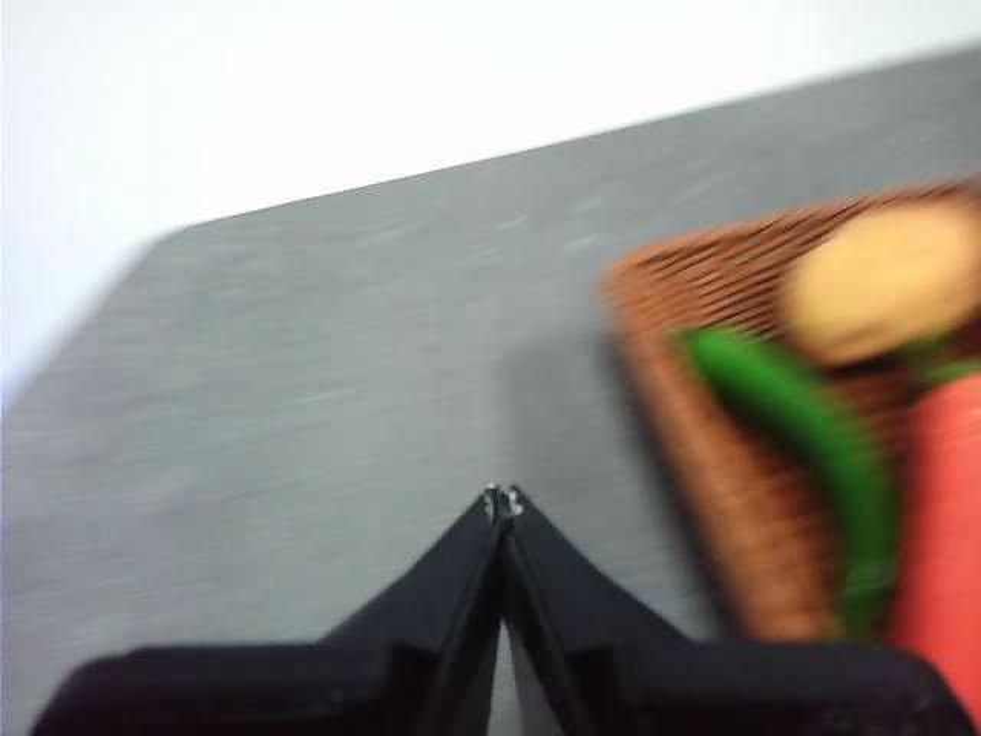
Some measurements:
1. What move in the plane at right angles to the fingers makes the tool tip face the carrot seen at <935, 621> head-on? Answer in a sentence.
That's 5.0 in to the right and 2.7 in down.
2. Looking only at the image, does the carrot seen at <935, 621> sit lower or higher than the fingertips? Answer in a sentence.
In the image, the carrot seen at <935, 621> appears lower than the fingertips.
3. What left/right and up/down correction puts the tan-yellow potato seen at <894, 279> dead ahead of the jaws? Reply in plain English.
6.4 in to the right and 0.2 in up to line up with the tan-yellow potato seen at <894, 279>.
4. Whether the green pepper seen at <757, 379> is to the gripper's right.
yes
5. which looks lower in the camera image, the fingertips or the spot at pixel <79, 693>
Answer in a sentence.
In the camera image, the spot at pixel <79, 693> appears lower than the fingertips.
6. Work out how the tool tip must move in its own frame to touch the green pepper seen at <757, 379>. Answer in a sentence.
In the end effector's own frame, reaching the green pepper seen at <757, 379> takes a move of 4.1 in to the right, 1.3 in down and 5.9 in forward.
